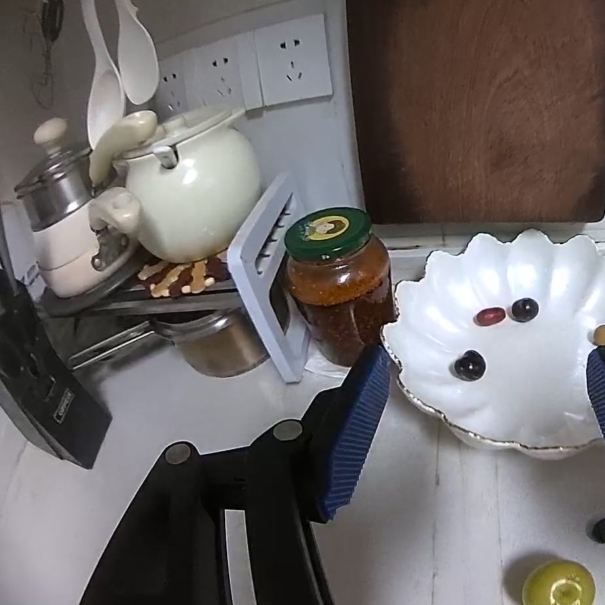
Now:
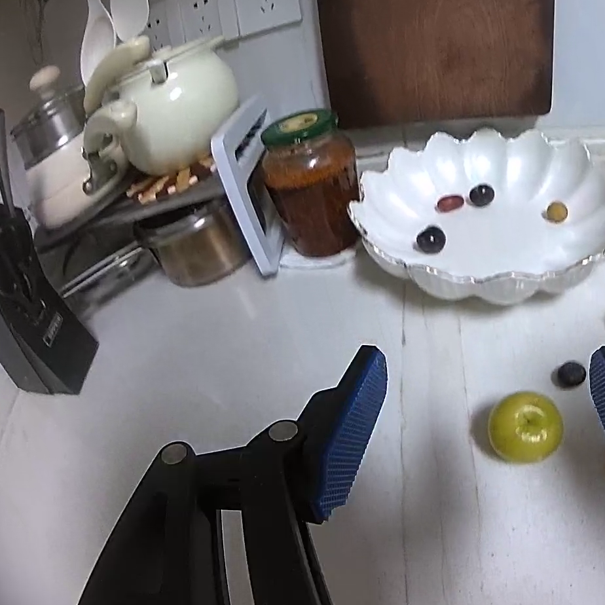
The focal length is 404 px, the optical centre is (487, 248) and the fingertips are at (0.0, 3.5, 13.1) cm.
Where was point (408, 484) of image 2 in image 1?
out of view
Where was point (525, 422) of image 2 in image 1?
[560, 594]
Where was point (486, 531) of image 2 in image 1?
out of view
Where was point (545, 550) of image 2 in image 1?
out of view
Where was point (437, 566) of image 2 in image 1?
out of view
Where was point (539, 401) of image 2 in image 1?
[577, 574]
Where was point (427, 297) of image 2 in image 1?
[463, 443]
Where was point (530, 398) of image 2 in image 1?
[567, 571]
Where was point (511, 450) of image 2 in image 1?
out of view
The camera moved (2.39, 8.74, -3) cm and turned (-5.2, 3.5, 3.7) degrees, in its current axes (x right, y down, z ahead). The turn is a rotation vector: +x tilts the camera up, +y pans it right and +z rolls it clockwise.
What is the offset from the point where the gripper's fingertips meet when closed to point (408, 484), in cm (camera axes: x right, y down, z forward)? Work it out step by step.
Same point in image 1: out of view, so can't triangulate
Depth ≈ 23.2 cm
Right of the camera ≈ -5.2 cm
Down from the camera ≈ 15.7 cm
Offset = (right, down, depth) − fingertips = (-5.2, 15.7, 23.2) − (0.0, 3.5, 13.1) = (-5.2, 12.2, 10.1) cm
If I closed now, would that point be between the fingertips? no
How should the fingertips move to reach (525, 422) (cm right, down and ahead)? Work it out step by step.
Same point in image 1: (560, 594)
Lens distortion: too large to triangulate
Depth ≈ 22.6 cm
Right of the camera ≈ 2.3 cm
Down from the camera ≈ 10.4 cm
Offset = (right, down, depth) − fingertips = (2.3, 10.4, 22.6) − (0.0, 3.5, 13.1) = (2.3, 6.9, 9.5) cm
If I closed now, would that point be between the fingertips? no
